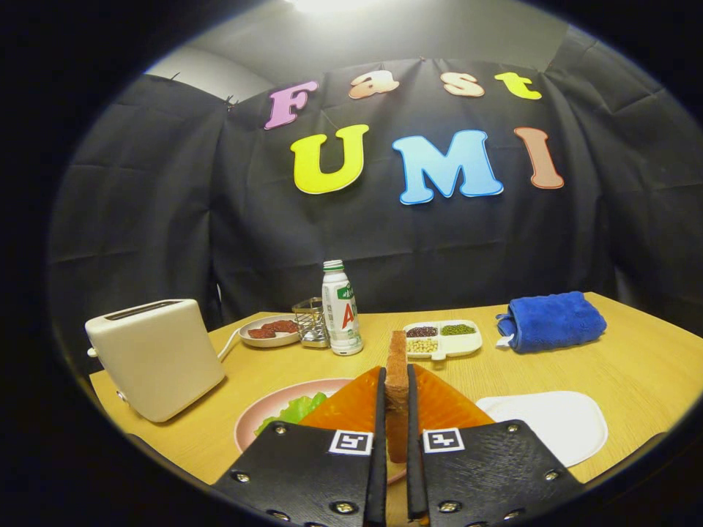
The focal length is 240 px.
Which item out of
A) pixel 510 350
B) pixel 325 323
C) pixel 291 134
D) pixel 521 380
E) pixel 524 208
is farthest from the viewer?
pixel 291 134

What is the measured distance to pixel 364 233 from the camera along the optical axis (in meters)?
0.807

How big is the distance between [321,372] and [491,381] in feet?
0.897

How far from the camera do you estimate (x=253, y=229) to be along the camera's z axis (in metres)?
0.927

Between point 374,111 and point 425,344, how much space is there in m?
0.976

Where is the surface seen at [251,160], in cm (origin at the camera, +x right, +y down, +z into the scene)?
(-48.8, -53.9, 95.0)

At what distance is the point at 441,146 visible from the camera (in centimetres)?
71.4

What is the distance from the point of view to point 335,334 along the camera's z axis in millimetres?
428

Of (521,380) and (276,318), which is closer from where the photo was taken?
(521,380)

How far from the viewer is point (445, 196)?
0.722 meters

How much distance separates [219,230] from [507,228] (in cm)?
117.4

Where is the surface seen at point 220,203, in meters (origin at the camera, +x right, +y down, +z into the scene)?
(-0.628, -0.322, 0.975)

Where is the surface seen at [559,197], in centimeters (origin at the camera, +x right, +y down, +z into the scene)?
(71.6, -29.1, 58.2)

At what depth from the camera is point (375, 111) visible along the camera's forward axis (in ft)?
2.607

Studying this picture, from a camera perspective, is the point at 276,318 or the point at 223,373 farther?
the point at 276,318

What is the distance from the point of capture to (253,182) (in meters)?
0.936

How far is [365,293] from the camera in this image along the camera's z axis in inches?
31.85

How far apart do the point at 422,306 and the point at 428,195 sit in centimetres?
43.1

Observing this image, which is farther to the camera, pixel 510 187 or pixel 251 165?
pixel 251 165

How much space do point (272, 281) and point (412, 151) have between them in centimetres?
76.7

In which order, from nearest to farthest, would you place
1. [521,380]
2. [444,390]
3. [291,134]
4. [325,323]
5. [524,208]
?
[444,390]
[521,380]
[325,323]
[524,208]
[291,134]

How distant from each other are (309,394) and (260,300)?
75.9cm

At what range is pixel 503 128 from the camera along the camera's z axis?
62.2cm
